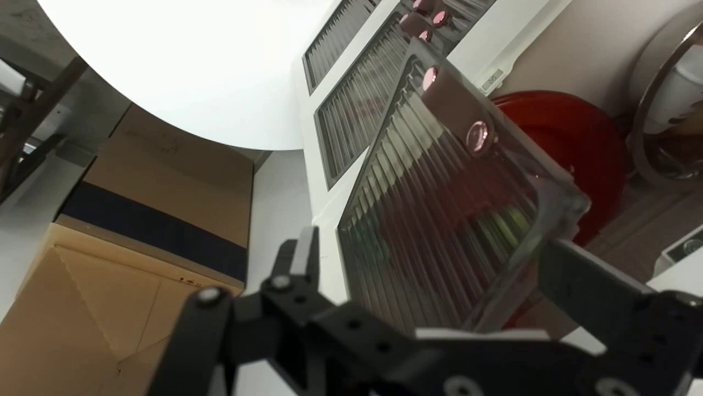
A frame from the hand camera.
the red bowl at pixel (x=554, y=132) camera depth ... 37.2 centimeters
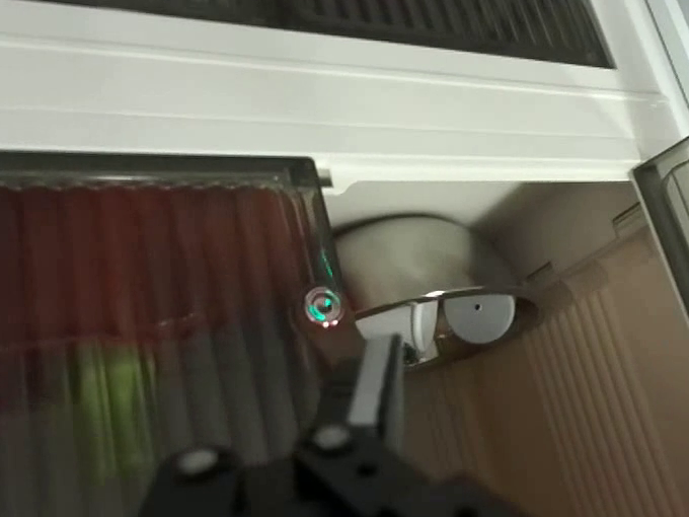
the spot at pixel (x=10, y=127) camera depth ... 26.9 centimeters
